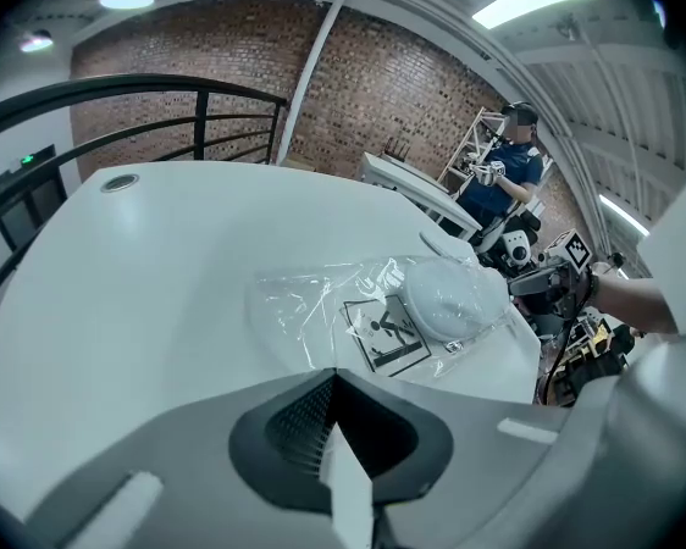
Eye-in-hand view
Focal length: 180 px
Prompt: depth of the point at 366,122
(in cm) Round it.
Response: That's 196 cm.

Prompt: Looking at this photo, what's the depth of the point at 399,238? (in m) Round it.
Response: It's about 0.33 m away.

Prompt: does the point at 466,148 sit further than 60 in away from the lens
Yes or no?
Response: yes

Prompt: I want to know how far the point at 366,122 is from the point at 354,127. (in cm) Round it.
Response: My estimate is 16 cm.

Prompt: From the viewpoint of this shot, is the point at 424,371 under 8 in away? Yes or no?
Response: yes

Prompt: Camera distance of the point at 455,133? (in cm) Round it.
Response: Roughly 196 cm.

